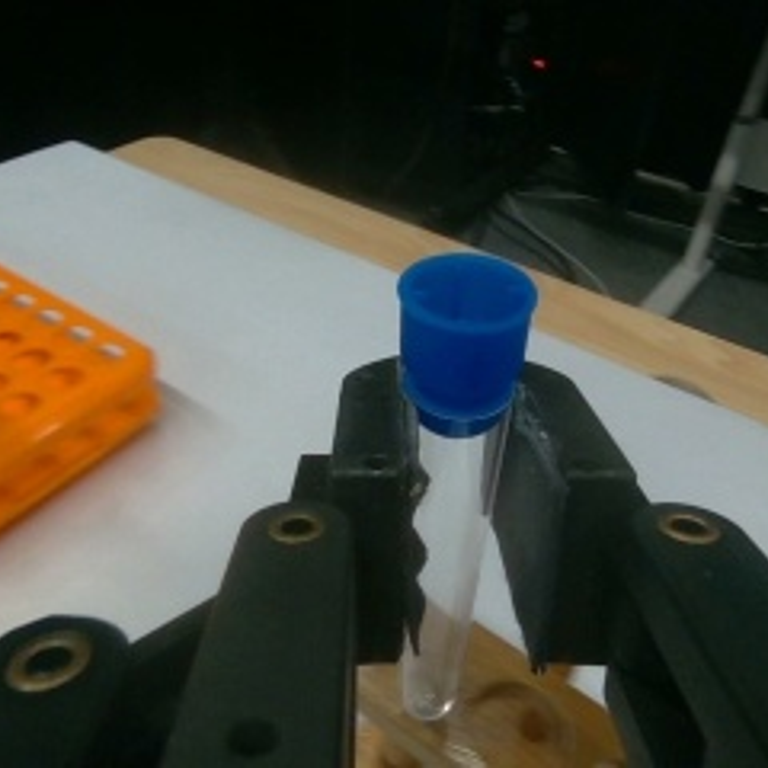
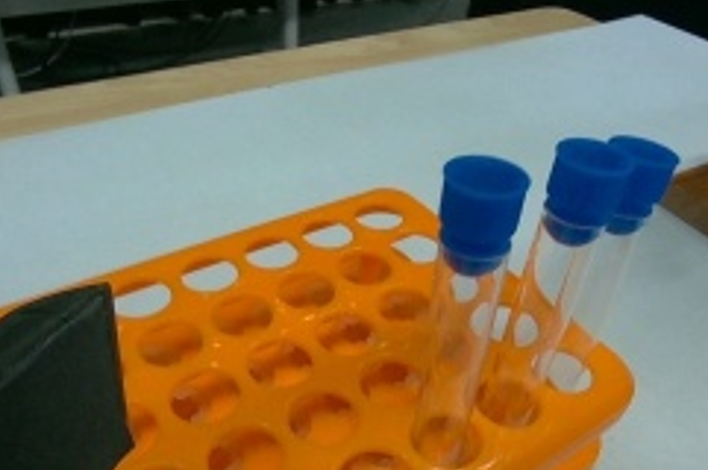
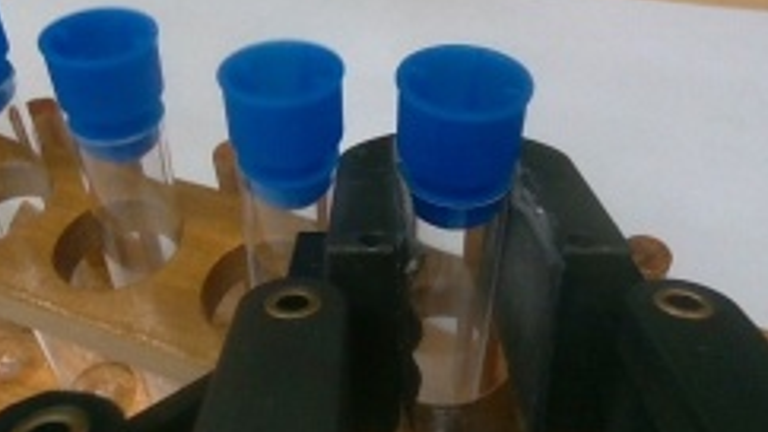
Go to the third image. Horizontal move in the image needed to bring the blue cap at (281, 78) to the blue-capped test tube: right.
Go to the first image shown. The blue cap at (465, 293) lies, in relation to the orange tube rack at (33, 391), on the right side of it in the image.
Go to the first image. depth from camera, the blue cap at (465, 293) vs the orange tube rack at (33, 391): closer
